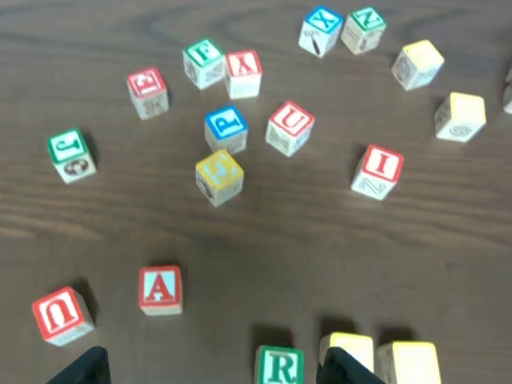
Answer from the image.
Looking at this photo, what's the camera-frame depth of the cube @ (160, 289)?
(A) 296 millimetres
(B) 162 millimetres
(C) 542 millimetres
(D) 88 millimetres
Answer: (A) 296 millimetres
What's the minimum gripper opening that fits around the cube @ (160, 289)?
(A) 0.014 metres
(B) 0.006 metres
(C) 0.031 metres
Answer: (C) 0.031 metres
